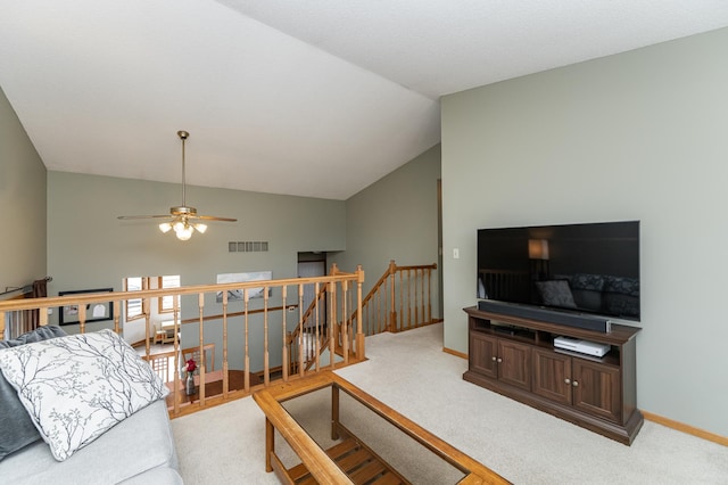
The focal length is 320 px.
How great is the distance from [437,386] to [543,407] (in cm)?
82

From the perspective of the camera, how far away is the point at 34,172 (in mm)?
3922

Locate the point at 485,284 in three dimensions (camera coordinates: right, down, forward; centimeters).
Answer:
(118, 40, 311)

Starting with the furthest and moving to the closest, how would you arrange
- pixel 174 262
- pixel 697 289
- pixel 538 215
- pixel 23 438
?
pixel 174 262 → pixel 538 215 → pixel 697 289 → pixel 23 438

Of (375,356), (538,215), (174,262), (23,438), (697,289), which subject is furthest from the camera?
(174,262)

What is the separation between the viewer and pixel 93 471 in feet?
3.93

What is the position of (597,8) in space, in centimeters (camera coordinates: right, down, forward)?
(153, -153, 209)

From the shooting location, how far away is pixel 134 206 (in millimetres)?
5062

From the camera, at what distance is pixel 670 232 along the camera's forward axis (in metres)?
2.26

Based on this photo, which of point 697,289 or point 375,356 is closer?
point 697,289

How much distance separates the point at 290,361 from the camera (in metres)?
6.19

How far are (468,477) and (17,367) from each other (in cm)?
192

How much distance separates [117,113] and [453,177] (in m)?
3.77

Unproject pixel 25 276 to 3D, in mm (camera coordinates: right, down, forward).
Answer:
(-3835, 380, 3623)

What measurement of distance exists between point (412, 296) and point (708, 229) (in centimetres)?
387

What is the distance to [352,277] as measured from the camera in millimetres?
3260

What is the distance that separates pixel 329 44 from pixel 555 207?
2475mm

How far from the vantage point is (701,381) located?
2152 millimetres

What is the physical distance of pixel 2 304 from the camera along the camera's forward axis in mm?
1819

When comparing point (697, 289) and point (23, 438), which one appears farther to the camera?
point (697, 289)

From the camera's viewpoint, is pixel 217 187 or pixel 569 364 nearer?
pixel 569 364

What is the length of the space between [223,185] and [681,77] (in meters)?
5.85

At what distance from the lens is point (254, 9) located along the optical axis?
2.49 m
